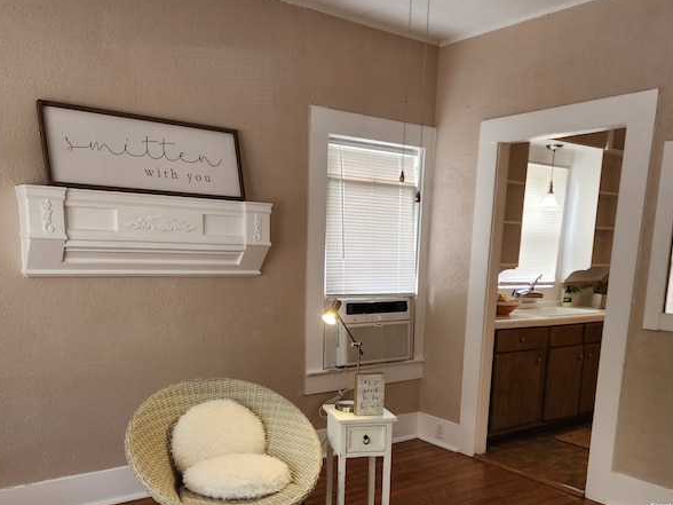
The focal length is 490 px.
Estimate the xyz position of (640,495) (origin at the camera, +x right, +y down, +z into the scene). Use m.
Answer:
(1.52, 1.21, 2.42)

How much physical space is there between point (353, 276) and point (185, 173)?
1.24 metres

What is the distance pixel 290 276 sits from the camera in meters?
2.86

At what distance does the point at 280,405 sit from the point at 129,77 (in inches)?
66.6

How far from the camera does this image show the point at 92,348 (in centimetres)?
230

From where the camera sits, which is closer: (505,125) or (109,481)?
(109,481)

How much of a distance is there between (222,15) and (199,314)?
156 cm

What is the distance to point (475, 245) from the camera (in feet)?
10.1

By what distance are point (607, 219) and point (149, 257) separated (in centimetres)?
381

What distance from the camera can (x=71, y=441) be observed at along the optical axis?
2.29 metres

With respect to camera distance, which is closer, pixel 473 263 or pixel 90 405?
pixel 90 405

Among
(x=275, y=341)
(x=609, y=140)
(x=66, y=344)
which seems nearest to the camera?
(x=66, y=344)

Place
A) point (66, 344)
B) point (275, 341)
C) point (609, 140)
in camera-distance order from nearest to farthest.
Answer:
point (66, 344) < point (275, 341) < point (609, 140)

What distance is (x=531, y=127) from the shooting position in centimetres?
282

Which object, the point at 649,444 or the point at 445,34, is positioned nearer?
the point at 649,444

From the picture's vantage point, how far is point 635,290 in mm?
2426

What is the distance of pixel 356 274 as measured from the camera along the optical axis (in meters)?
3.15

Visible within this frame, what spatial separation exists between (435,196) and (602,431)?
1.70 meters

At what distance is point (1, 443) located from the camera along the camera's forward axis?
2.14m

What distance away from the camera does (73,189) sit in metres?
2.09

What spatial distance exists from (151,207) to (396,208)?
5.27ft

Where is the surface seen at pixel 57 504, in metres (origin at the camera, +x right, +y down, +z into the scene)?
(-1.31, 1.18, 2.27)

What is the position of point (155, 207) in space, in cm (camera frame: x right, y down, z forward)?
(-86, -21, 229)
